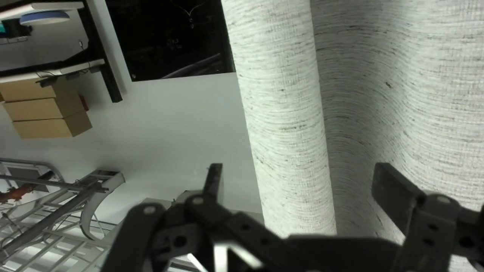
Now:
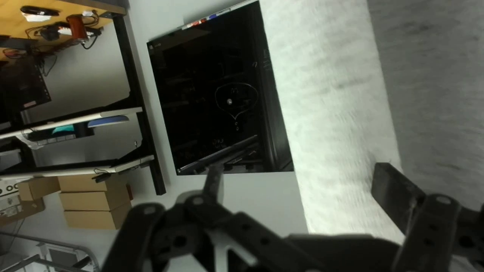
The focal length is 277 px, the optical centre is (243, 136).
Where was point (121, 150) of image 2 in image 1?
[67, 55]
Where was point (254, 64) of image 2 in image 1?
out of view
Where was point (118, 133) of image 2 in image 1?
[60, 35]
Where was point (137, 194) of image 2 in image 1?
[93, 104]
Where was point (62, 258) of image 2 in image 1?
[23, 174]
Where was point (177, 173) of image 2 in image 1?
[133, 79]
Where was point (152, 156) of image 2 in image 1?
[103, 60]
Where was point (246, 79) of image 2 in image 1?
out of view
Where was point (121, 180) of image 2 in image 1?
[71, 86]
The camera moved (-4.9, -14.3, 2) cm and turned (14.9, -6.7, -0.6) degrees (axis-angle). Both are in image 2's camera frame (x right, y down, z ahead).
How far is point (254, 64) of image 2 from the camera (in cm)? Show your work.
Same point in image 1: out of view, so can't triangulate
Depth by eye ~ 151.5 cm
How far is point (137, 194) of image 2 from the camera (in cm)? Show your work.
Same point in image 1: (93, 104)
Lens distortion: small
Without the rotation = (93, 104) rotated by (-14.9, 6.7, 0.6) degrees = (132, 175)
Shift in y = 175 - 194 = -19 px
Pixels from centre = 175 - 136 = 39 px
Depth = (focal length * move down - pixels from centre * move ahead) / shift = (277 * (-14.3) - 39 * 2) / (-19) = (-3961.1 - 78) / (-19) = -4039.1 / (-19) = 212.6 cm
